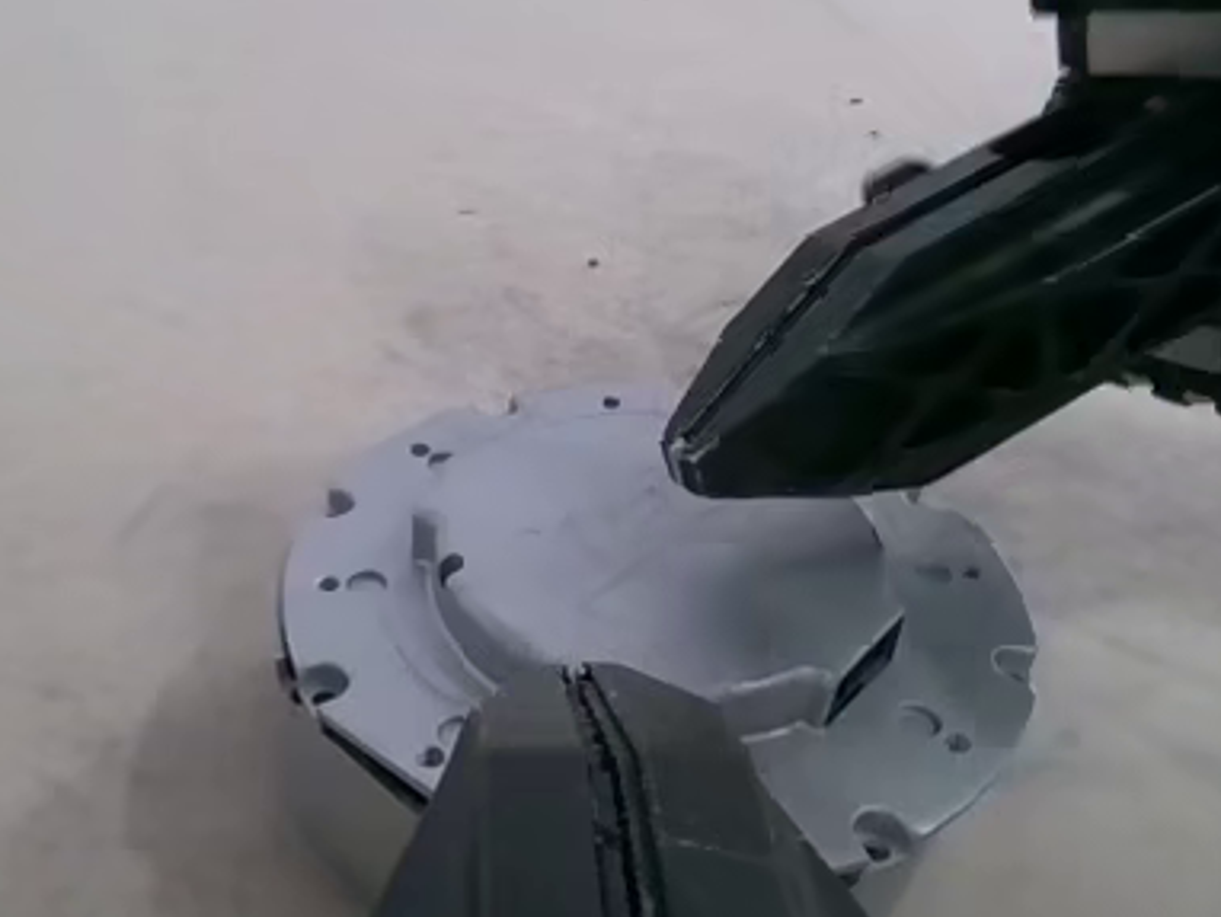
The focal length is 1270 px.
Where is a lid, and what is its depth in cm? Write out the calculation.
Position in the image: (560, 541)
Endpoints: (292, 544), (1033, 687)
Size in pixels = sqrt((1033 - 292)^2 + (687 - 544)^2) = 755 px
Physical size ≈ 9.0 cm
Depth = focal length * physical size / size in pixels = 1270 * 9.0 / 755 = 15.1 cm
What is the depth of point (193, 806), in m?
0.176
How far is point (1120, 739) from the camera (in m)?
0.198
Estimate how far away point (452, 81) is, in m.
0.389
